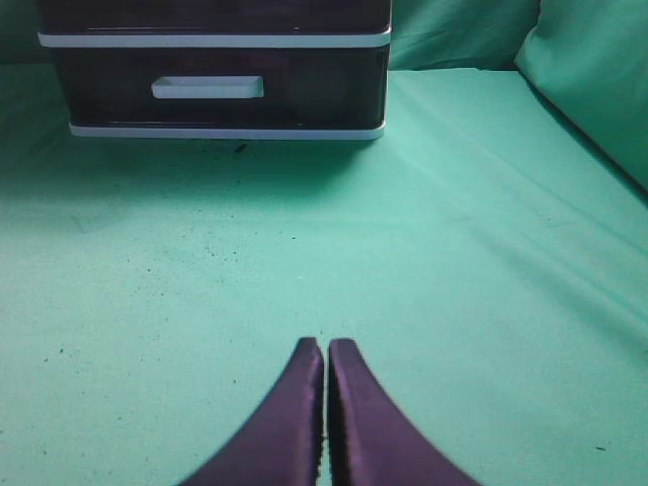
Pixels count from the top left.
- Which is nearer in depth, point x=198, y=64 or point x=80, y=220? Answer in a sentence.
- I'd say point x=80, y=220.
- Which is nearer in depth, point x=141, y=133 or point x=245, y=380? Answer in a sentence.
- I'd say point x=245, y=380.
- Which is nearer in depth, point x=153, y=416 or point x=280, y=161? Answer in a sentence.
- I'd say point x=153, y=416.
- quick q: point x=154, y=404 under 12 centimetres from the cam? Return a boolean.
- false
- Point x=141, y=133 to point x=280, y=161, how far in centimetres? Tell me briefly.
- Roughly 15.3 centimetres.
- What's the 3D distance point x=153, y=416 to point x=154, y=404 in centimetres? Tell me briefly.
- ~0.7 centimetres
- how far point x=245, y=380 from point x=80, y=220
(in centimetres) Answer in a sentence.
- The distance is about 20.9 centimetres.
